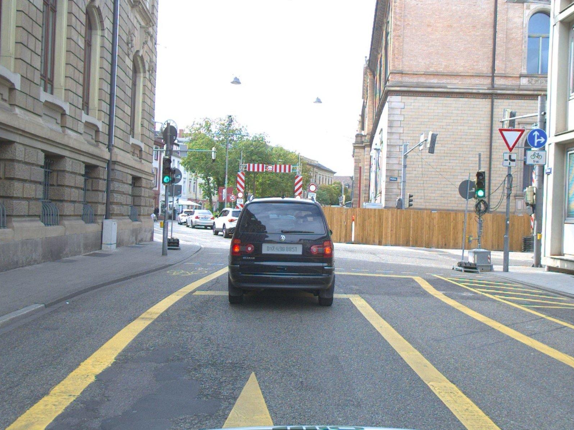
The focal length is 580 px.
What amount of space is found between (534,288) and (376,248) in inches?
566

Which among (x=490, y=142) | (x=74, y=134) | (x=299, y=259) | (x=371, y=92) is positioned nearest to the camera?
(x=299, y=259)

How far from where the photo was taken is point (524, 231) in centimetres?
3271

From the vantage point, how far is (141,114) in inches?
993

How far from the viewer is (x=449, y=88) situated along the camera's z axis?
37.7 meters

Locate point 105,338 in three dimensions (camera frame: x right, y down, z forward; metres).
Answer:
(-2.15, 1.39, 6.87)

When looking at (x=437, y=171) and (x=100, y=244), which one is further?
(x=437, y=171)

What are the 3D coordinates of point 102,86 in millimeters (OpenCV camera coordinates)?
(-6203, -4112, 19453)

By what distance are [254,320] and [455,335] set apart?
9.03ft

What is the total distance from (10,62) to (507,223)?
27.2 metres

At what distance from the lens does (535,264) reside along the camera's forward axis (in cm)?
2124

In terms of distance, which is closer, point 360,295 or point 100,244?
point 360,295

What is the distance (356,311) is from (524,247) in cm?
2657

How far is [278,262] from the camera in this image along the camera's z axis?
875 cm

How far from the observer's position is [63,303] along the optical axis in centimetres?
936

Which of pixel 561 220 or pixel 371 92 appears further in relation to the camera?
pixel 371 92

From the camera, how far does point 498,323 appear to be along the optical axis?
8.58m

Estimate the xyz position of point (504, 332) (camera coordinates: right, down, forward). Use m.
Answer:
(2.96, 1.53, 7.90)

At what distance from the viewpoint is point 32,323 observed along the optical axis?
25.4 feet

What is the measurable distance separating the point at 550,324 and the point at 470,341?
2.35m

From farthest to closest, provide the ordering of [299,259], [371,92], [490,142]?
[371,92] > [490,142] > [299,259]

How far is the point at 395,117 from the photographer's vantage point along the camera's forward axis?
3809 centimetres

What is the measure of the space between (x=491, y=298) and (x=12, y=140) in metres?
10.5
